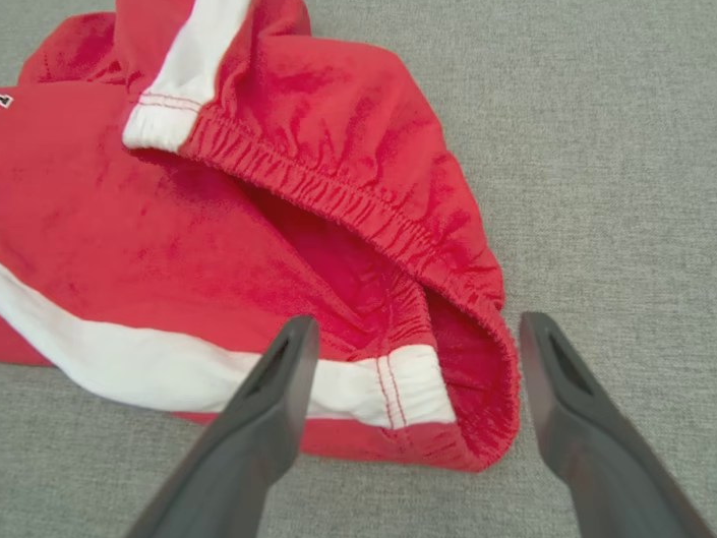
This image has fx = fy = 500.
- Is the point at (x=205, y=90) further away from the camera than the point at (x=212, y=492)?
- Yes.
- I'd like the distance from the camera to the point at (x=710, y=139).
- 20.7 cm.
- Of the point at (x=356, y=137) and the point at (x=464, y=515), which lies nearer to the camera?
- The point at (x=464, y=515).
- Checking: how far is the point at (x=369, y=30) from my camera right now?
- 27.0 cm.
